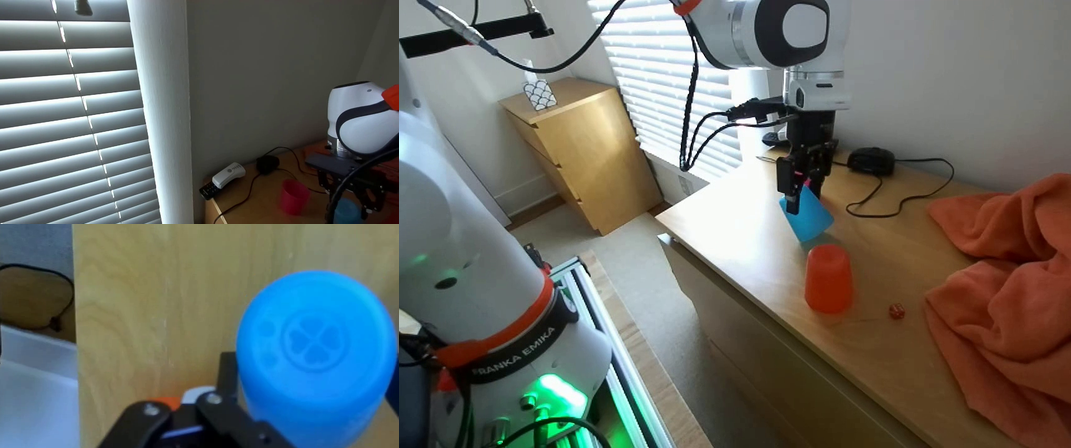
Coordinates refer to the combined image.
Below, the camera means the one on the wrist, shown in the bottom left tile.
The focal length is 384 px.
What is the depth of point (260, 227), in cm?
21.5
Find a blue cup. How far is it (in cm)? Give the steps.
Position in the image: (317, 345)
Opposite edges: (244, 313), (382, 399)
Size in the image = sqrt((382 - 244)**2 + (399 - 313)**2) = 163 px
Physical size ~ 5.6 cm
Depth = focal length * physical size / size in the image = 384 * 5.6 / 163 = 13.2 cm
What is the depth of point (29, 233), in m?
1.151
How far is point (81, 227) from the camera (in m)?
0.242
